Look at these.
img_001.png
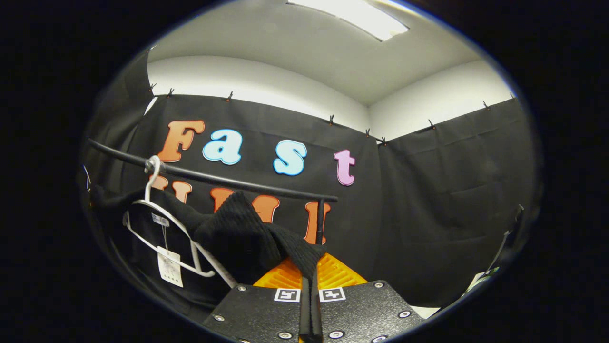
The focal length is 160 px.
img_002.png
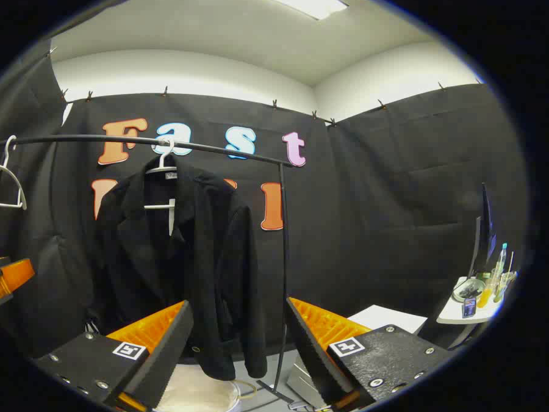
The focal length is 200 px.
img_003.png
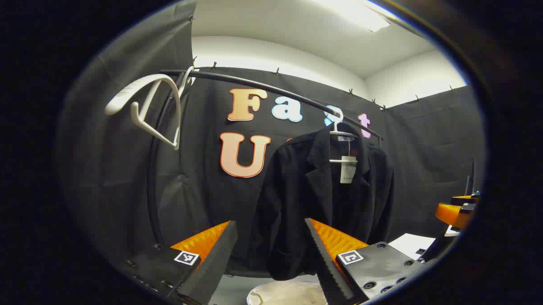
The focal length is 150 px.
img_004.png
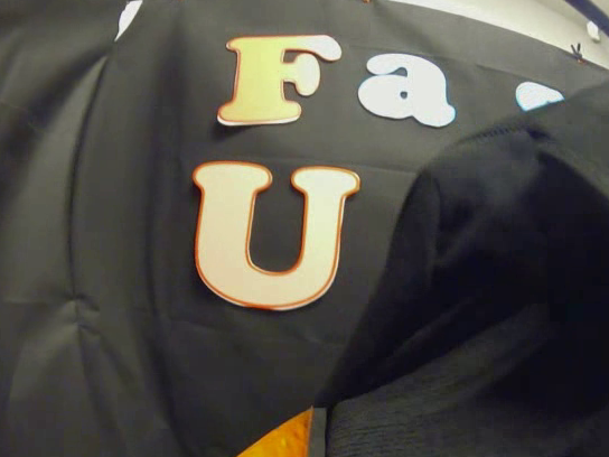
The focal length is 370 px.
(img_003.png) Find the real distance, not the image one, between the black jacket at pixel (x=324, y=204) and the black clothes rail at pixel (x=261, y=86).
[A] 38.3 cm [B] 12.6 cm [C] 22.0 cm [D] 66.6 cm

[A]

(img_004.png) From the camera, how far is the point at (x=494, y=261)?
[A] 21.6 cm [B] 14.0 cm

[B]

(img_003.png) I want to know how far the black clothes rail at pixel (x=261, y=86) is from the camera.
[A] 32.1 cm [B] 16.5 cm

[A]

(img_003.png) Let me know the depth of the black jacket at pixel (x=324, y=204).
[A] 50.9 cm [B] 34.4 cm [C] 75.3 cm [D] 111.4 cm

[B]

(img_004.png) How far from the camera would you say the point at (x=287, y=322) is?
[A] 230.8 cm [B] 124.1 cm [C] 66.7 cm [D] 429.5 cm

[C]

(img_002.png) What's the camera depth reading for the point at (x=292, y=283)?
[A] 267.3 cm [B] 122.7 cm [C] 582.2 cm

[B]

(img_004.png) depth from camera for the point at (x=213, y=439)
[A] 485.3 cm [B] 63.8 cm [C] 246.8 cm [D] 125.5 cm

[B]

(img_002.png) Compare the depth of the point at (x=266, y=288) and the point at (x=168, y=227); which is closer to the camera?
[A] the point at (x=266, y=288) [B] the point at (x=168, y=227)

[B]

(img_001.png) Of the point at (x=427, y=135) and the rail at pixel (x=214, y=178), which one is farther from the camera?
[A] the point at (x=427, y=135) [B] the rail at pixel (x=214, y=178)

[A]

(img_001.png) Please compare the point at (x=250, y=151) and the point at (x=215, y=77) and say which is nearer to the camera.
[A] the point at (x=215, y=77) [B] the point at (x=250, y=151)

[B]

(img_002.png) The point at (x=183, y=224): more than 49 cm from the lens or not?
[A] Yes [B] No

[B]

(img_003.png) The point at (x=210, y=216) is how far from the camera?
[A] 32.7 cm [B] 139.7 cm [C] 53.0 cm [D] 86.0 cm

[D]

